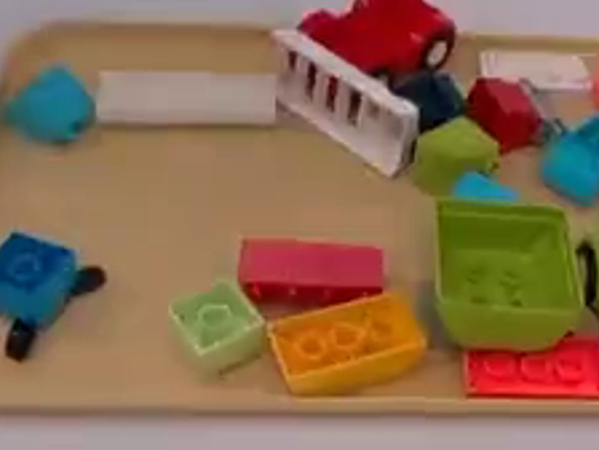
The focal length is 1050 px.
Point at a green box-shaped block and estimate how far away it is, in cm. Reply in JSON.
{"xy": [506, 271], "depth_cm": 48.8}
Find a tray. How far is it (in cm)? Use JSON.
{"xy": [143, 403], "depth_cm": 44.2}
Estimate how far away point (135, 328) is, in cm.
47.7
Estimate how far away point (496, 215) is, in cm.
48.9
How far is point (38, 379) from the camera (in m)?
0.45
